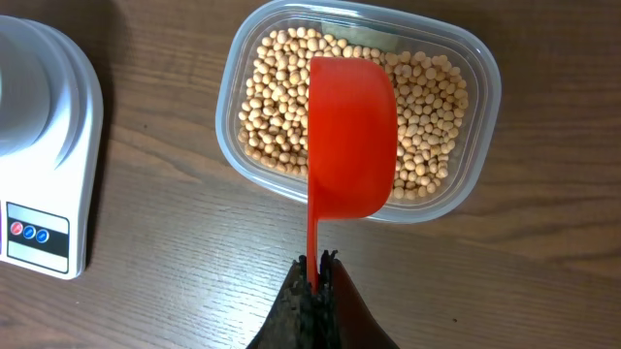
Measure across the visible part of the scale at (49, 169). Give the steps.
Actual size ≈ 22.0 cm
Edge pixels: (51, 28), (51, 275)
Apparent size = 275 - 28 = 247 px
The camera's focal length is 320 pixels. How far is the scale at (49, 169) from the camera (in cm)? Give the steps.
Distance from the camera = focal length × actual size / apparent size = 320 × 22.0 / 247 = 28.5 cm
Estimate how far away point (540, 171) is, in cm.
23.6
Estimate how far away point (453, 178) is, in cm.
18.4
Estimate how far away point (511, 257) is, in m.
0.242
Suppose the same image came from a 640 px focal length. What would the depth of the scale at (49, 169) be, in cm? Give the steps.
Distance from the camera = focal length × actual size / apparent size = 640 × 22.0 / 247 = 57.0 cm
